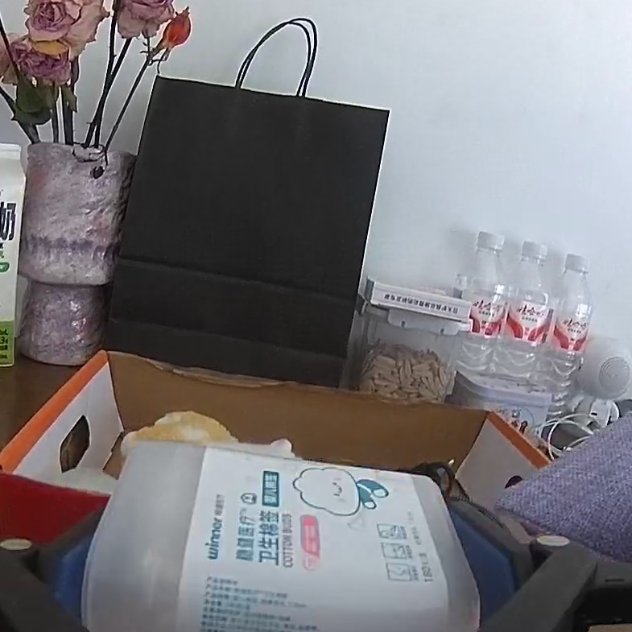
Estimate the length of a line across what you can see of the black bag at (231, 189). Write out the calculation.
Physical span ≈ 24.8 cm
Edges: (134, 172), (369, 214)
Apparent span = √((369 - 134)² + (214 - 172)²) = 239 px
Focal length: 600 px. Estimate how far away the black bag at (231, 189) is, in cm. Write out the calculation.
Distance = focal length × physical span / apparent span = 600 × 24.8 / 239 = 62.3 cm
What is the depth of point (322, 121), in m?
0.58
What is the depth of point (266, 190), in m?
0.60
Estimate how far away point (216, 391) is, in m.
0.48
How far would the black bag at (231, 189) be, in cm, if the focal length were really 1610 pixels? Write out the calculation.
Distance = focal length × physical span / apparent span = 1610 × 24.8 / 239 = 167.1 cm
